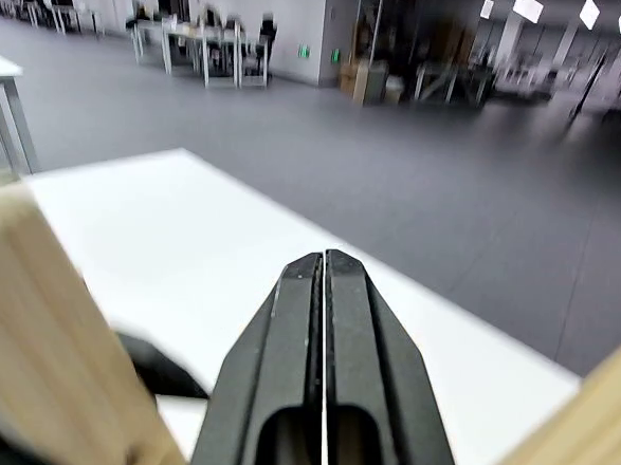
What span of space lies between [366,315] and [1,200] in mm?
90

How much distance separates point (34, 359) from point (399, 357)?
3.39 inches

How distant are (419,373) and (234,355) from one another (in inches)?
1.42

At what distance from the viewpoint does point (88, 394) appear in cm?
9.7

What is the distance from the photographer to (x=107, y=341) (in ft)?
0.33

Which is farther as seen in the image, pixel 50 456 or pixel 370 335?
pixel 50 456

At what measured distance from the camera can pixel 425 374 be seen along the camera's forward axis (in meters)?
0.06

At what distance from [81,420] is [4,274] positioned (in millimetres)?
51

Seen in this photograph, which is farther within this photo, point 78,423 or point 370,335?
point 78,423

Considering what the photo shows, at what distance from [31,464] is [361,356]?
107 mm

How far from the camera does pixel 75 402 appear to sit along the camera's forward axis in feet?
0.30

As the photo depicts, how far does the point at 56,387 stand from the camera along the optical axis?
3.38 inches

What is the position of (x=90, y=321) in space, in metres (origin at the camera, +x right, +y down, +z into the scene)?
(-0.063, 0.026, 0.094)

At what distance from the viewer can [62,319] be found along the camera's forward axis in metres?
0.09

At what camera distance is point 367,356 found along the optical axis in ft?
0.20

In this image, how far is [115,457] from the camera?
11.6 cm

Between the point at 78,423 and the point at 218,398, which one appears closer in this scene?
the point at 218,398

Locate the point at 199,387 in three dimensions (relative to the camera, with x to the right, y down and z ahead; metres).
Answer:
(-0.050, 0.070, 0.144)

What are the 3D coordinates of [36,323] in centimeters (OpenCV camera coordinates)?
(-6.7, 2.2, 7.9)

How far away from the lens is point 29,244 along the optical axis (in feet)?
0.27

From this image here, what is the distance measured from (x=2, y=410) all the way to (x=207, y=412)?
0.181 ft
